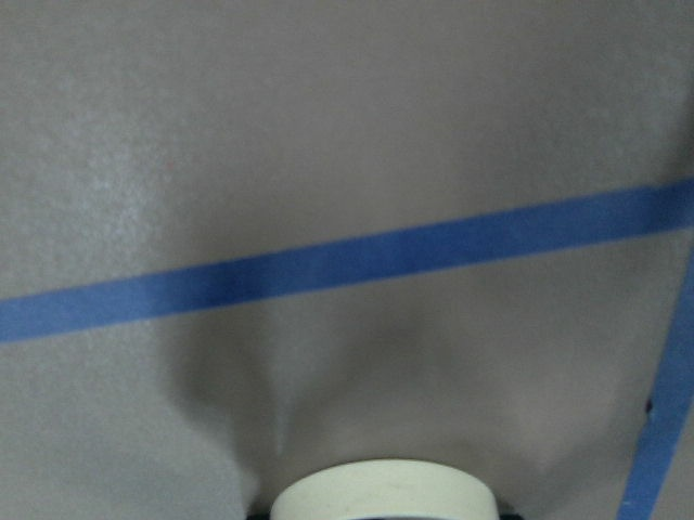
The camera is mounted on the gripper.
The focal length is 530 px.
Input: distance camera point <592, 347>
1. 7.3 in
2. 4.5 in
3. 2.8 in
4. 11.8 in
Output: 2.
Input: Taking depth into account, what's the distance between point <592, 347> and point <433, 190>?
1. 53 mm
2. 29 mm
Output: 1.
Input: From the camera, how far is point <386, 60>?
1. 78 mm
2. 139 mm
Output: 1.
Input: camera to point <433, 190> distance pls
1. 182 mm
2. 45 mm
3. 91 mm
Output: 3.
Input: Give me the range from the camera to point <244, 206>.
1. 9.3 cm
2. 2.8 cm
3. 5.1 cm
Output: 1.
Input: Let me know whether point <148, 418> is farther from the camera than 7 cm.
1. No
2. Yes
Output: 2.
